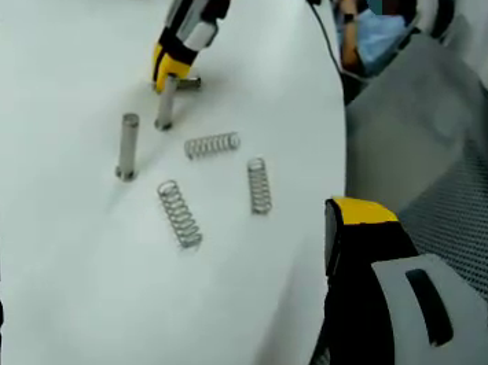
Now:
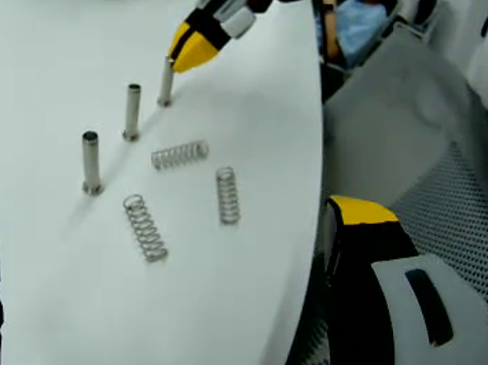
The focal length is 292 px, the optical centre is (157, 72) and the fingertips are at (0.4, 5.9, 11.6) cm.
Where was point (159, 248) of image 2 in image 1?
[193, 234]
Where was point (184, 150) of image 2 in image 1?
[216, 140]
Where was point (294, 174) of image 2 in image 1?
[320, 168]
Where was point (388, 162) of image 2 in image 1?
[406, 163]
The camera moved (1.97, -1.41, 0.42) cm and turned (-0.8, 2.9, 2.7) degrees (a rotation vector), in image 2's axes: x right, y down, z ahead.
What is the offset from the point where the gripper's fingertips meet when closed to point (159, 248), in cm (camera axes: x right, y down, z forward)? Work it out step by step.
In image 1: (193, 234)
Lens distortion: too large to triangulate
Depth by eye ≈ 18.1 cm
Right of the camera ≈ 0.1 cm
Down from the camera ≈ 12.6 cm
Offset = (right, down, depth) − fingertips = (0.1, 12.6, 18.1) − (0.4, 5.9, 11.6) = (-0.3, 6.7, 6.5) cm
Would closing now pinch that exact spot? no
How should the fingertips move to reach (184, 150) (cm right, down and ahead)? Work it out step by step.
In image 1: (216, 140)
Lens distortion: small
Without the rotation = (216, 140) rotated by (0.8, -2.9, -2.7) degrees = (204, 133)
Parallax in x = 204 − 184 = 20 px
Pixels from centre = 204 − 157 = 47 px
Depth = (focal length × move right − pixels from centre × move ahead) / parallax = (292 × 1.97 − 47 × 0.42) / 20 = (575.24 − 19.74) / 20 = 555.5 / 20 = 27.8 cm
Right of the camera ≈ 2.7 cm
Down from the camera ≈ 7.7 cm
Offset = (right, down, depth) − fingertips = (2.7, 7.7, 27.8) − (0.4, 5.9, 11.6) = (2.3, 1.8, 16.2) cm
Would closing now pinch that exact spot? no
